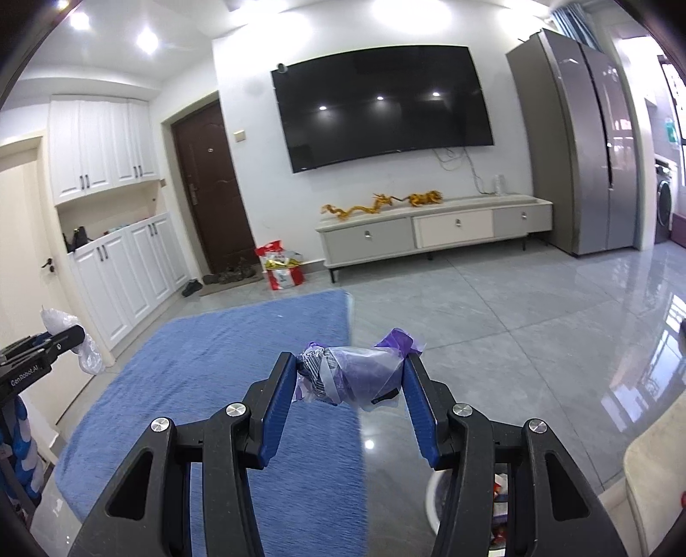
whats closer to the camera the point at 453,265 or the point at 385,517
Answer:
The point at 385,517
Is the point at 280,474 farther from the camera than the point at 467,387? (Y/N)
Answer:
N
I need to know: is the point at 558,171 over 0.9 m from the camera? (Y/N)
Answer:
Y
